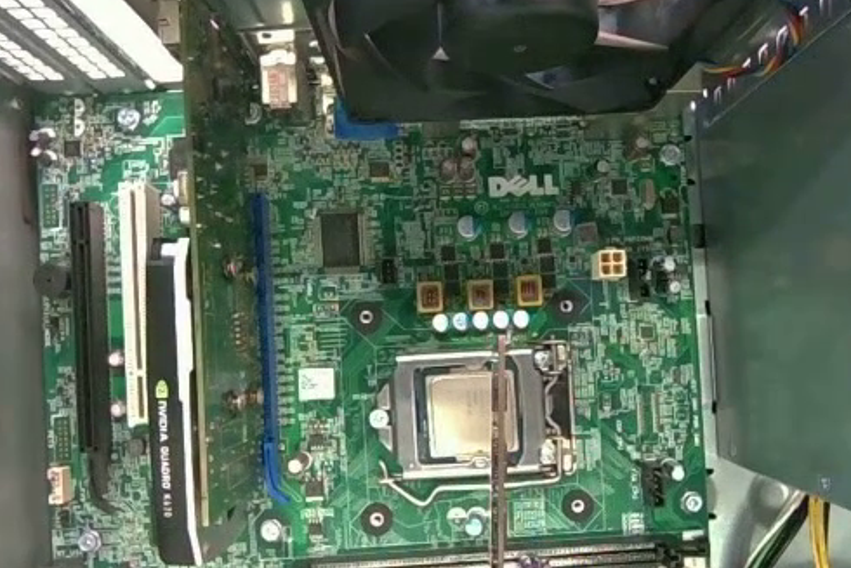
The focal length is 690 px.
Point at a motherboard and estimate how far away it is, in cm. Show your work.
Position in the image: (282, 294)
Opposite edges: (46, 360), (697, 360)
Apparent span = 697 − 46 = 651 px
Actual span ≈ 24.3 cm
Distance = focal length × actual span ÷ apparent span = 690 × 24.3 ÷ 651 = 25.8 cm
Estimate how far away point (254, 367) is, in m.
0.233
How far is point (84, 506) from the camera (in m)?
0.251
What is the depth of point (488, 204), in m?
0.260
